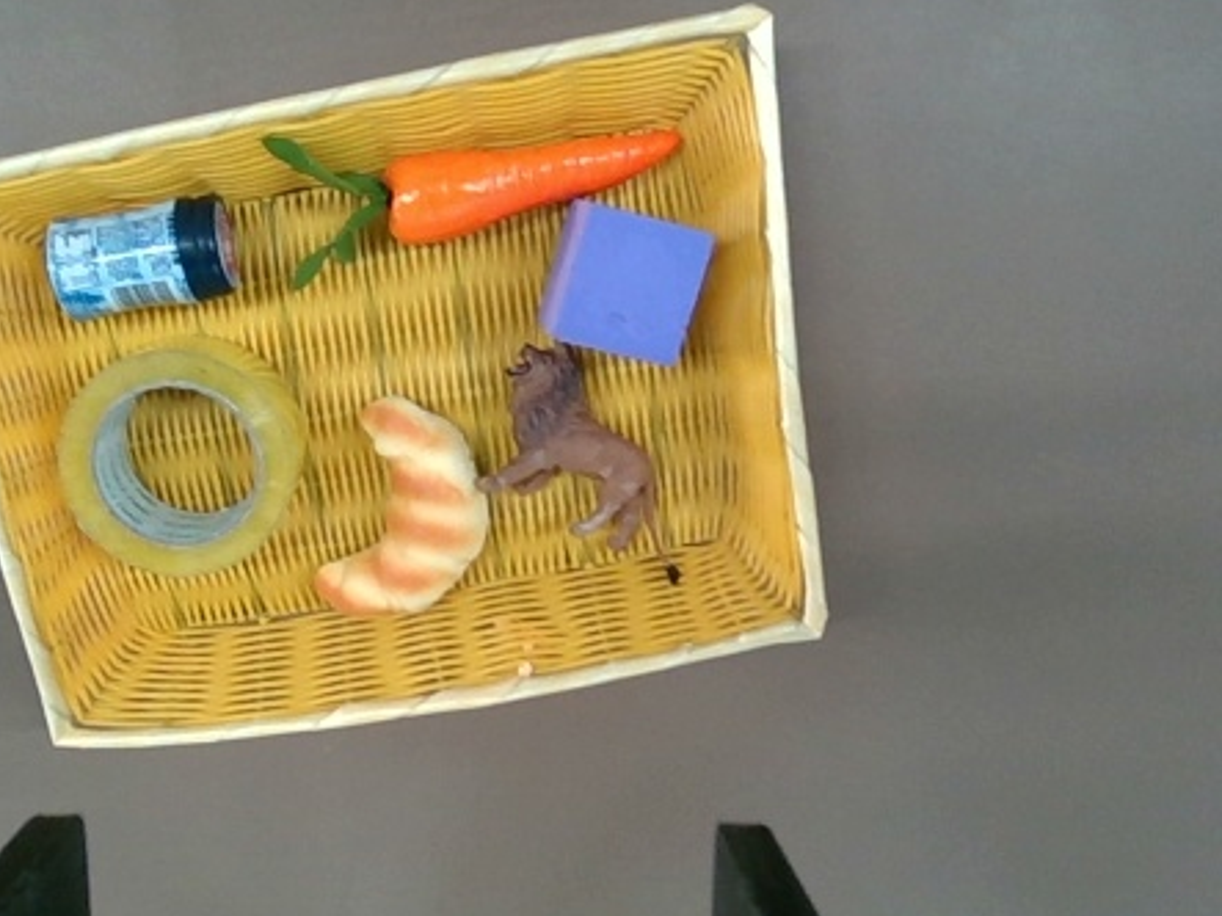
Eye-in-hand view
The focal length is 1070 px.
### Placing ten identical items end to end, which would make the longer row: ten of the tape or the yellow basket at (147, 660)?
The yellow basket

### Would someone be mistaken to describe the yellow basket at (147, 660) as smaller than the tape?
Yes

